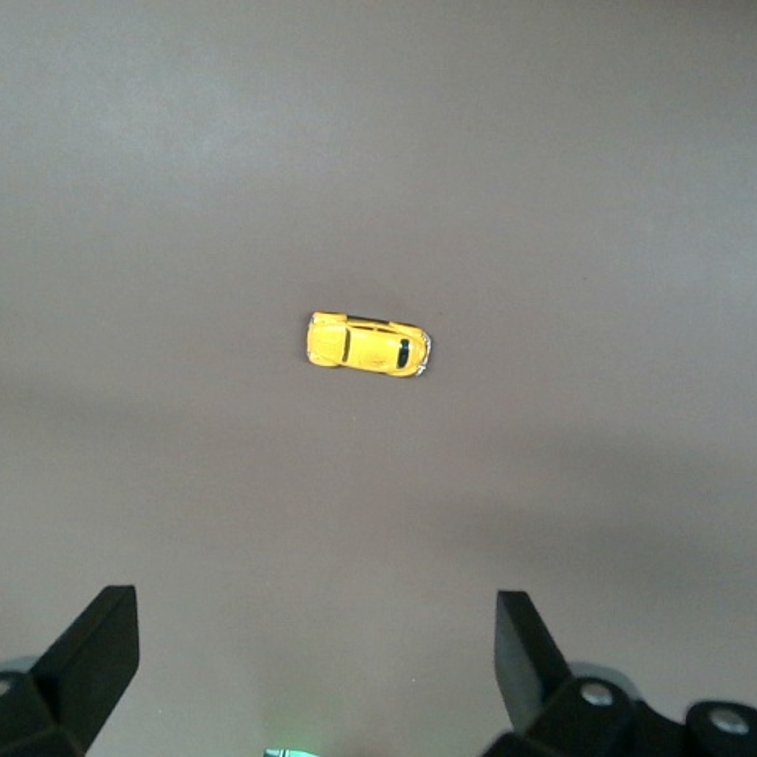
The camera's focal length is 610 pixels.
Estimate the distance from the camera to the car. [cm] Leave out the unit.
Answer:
52.2
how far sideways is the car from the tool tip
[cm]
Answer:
2.1 to the right
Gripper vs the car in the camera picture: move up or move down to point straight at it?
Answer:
up
